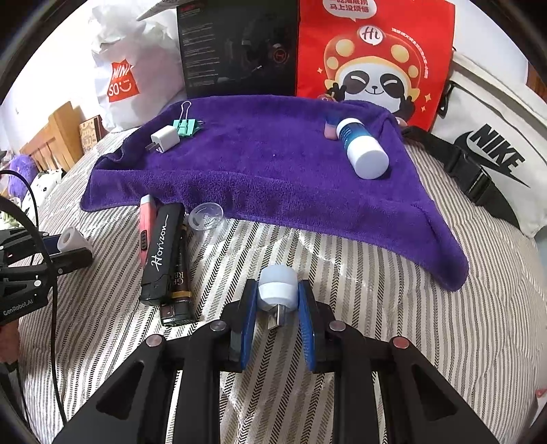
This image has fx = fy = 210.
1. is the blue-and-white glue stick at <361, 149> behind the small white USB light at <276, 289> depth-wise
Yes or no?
Yes.
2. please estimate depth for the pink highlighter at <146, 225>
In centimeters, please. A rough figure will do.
I'd say 14 centimeters.
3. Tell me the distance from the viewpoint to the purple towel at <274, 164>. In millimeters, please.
About 201 millimeters from the camera.
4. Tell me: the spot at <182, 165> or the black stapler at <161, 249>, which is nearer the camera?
Pretty sure it's the black stapler at <161, 249>.
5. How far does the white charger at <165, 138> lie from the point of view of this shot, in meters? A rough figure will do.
0.22 meters.
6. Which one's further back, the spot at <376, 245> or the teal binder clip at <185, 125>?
That's the teal binder clip at <185, 125>.
